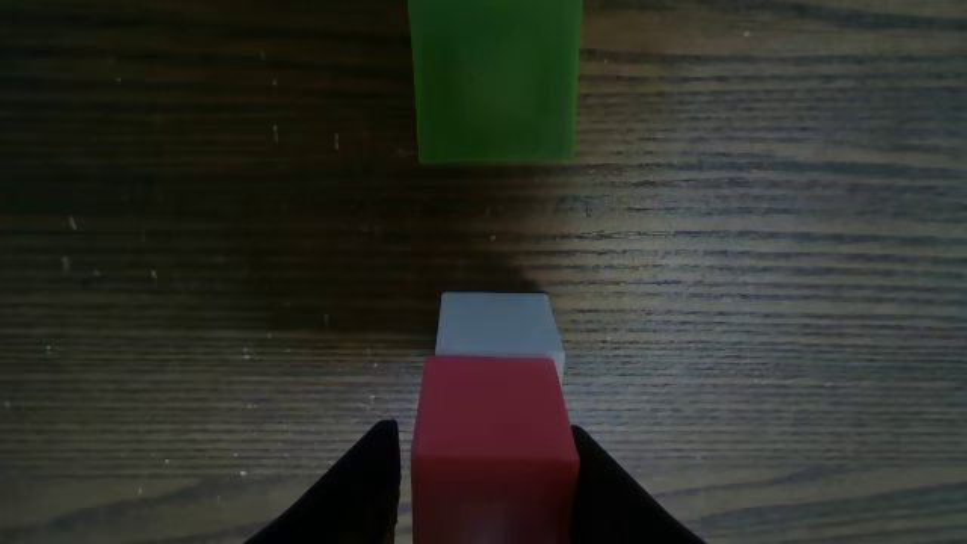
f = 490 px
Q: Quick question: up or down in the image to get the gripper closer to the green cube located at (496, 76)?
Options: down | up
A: up
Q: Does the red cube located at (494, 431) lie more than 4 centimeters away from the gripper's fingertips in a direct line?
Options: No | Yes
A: No
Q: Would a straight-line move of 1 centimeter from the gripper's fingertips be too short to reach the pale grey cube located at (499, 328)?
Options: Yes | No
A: Yes
